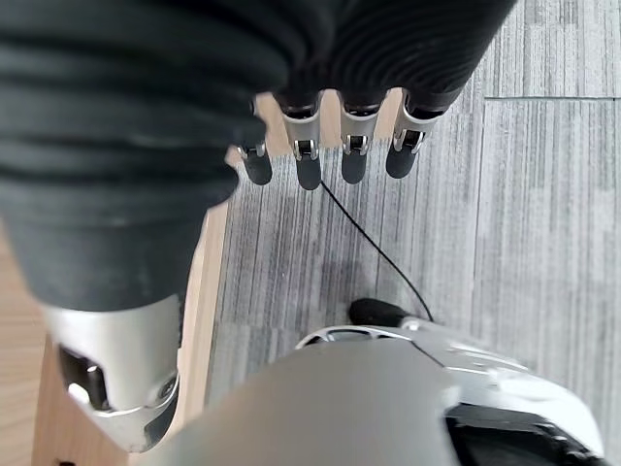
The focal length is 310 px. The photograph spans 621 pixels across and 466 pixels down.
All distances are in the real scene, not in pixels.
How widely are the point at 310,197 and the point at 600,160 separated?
544 mm

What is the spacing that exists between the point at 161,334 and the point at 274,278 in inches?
22.65

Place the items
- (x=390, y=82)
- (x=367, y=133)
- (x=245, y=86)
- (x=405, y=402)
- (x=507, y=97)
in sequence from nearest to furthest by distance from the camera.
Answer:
(x=245, y=86) → (x=390, y=82) → (x=405, y=402) → (x=367, y=133) → (x=507, y=97)

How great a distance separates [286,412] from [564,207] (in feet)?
2.27

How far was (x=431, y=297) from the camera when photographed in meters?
0.58

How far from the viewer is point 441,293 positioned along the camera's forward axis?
57.8cm

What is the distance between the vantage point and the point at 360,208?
2.032 feet

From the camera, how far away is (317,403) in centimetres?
10.4

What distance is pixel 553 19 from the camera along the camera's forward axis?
598 mm

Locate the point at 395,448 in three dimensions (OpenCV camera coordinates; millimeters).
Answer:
(29, 58, 88)

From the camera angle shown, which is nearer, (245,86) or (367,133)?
(245,86)

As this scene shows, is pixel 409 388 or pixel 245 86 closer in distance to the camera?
pixel 245 86

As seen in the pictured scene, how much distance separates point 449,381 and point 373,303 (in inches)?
18.66

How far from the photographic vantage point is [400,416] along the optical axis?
0.10 meters

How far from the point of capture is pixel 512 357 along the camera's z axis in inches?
21.40

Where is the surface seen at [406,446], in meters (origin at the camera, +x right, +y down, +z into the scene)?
(0.032, 0.058, 0.088)

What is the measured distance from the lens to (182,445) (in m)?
0.10

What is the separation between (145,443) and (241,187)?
2.029 ft

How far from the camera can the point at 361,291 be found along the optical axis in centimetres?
60.3

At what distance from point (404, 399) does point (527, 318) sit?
587 mm

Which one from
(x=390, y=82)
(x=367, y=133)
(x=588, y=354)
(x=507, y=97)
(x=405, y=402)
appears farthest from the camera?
(x=507, y=97)

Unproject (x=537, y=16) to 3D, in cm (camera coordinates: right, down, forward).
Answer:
(48.9, -46.5, 60.4)

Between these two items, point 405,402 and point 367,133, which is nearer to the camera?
point 405,402
